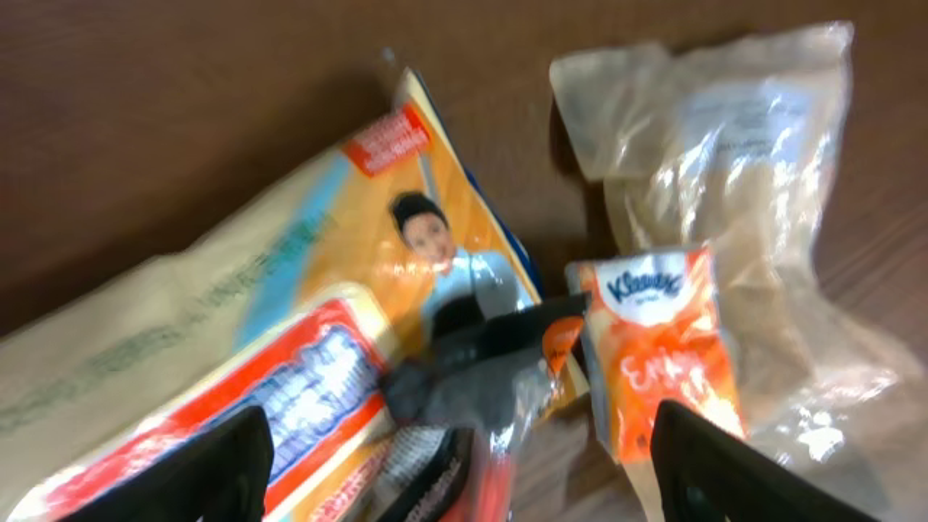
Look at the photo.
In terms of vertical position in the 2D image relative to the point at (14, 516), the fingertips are further up.
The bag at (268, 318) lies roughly 7 cm from the fingertips.
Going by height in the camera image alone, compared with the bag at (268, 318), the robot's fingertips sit lower.
